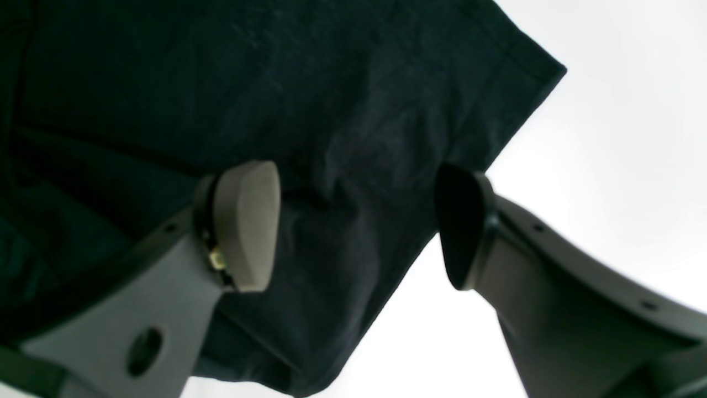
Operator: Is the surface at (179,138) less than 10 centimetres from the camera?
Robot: No.
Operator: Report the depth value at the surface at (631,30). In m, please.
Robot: 0.255 metres.
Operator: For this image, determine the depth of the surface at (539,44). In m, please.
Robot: 0.239 metres.
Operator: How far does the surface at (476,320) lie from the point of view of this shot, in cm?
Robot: 24.1 centimetres.
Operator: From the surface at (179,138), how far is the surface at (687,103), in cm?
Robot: 41.1 centimetres.
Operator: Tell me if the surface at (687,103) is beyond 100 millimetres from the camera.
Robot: Yes.
